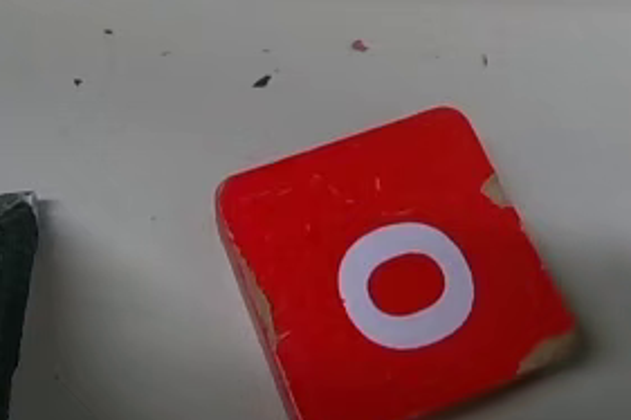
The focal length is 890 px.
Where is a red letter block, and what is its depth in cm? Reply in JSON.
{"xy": [400, 297], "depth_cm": 9.3}
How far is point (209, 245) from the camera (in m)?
0.101
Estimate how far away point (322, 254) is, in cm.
9.5
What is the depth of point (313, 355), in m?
0.090
